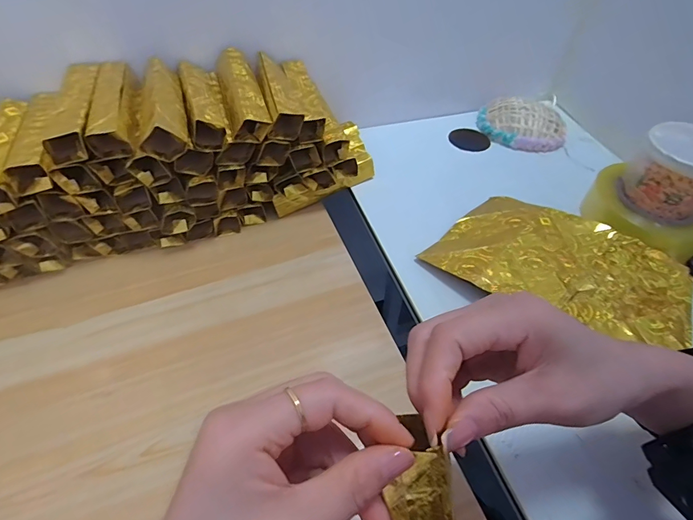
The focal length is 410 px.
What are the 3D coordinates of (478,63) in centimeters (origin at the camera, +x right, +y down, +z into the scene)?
(24.3, -36.1, 74.5)

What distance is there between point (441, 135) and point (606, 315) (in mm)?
340

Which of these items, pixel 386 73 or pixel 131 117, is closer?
pixel 131 117

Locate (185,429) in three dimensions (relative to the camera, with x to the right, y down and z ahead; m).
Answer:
(-0.127, 0.133, 0.326)

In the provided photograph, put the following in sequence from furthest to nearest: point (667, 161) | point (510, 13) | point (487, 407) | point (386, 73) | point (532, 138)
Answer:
point (386, 73), point (510, 13), point (532, 138), point (667, 161), point (487, 407)

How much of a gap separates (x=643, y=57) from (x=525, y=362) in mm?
480

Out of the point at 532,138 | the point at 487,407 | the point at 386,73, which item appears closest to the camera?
the point at 487,407

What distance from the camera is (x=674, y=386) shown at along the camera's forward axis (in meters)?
0.20

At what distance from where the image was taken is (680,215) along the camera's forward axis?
1.377 feet

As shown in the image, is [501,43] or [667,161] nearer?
[667,161]

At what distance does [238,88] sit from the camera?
0.40 m

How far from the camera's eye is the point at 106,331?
14.79 inches

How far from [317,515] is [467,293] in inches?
11.36

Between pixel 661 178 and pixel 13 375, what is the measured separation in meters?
0.62

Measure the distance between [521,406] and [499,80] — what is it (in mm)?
703

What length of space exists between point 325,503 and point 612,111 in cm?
66.8

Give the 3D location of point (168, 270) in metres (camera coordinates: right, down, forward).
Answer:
(-0.182, 0.011, 0.425)

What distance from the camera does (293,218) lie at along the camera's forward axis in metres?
0.48

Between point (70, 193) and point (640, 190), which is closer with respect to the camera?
point (70, 193)

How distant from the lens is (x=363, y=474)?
15.5 centimetres

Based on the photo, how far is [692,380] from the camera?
0.686ft

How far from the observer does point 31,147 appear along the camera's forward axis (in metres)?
0.35

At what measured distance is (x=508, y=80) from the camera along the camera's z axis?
713 millimetres
